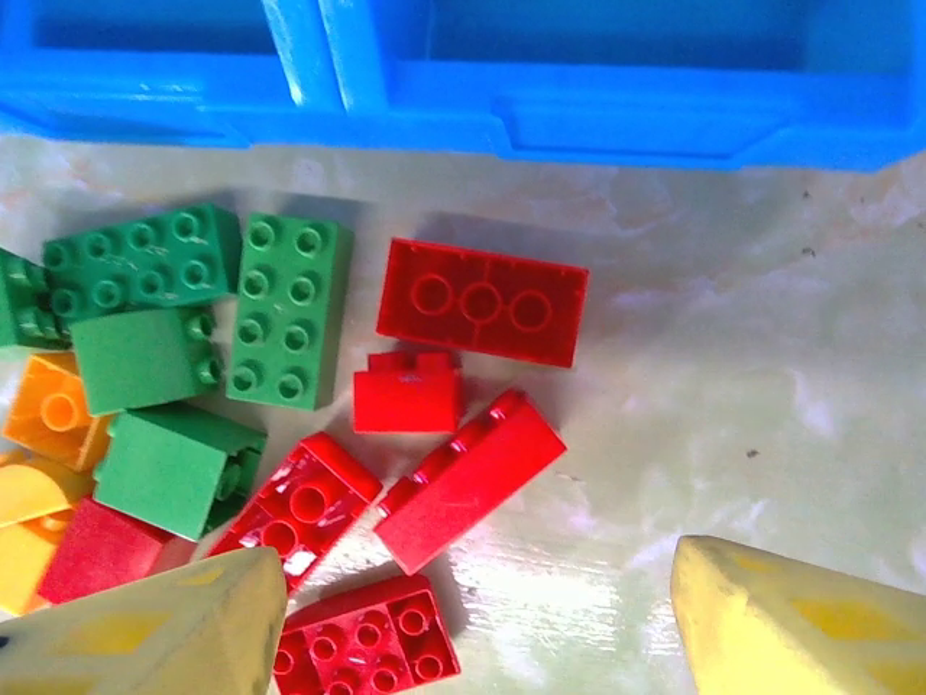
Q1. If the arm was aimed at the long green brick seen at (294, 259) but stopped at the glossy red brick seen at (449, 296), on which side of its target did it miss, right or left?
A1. right

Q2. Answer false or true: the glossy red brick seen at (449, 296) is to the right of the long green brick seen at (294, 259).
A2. true

